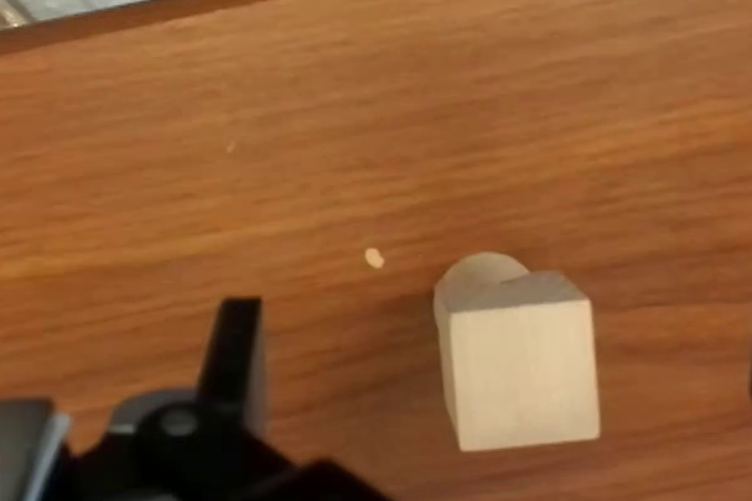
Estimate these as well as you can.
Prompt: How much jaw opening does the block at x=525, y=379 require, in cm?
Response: Just about 3.6 cm.

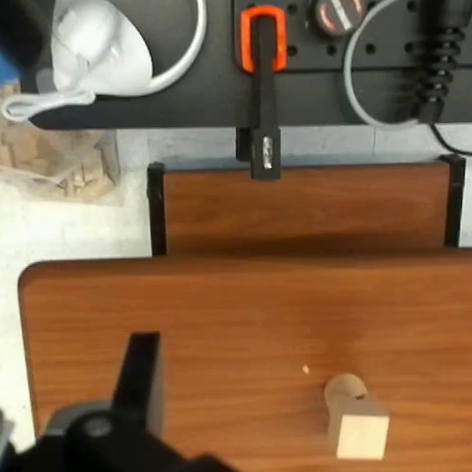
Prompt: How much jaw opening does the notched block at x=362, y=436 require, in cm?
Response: Just about 4.0 cm.

